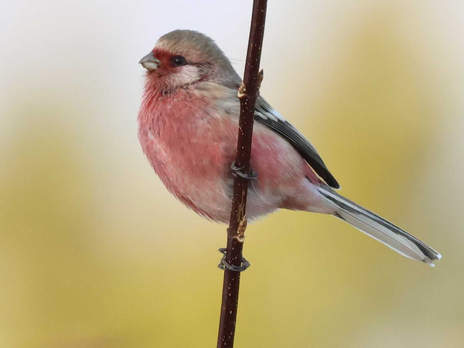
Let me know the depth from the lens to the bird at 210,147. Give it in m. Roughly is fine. roughly 0.33m
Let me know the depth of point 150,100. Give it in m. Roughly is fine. roughly 0.34m
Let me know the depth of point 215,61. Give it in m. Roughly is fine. roughly 0.36m
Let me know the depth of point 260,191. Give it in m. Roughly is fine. roughly 0.34m
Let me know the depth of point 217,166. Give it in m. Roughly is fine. roughly 0.33m
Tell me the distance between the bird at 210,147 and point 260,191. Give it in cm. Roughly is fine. roughly 3cm
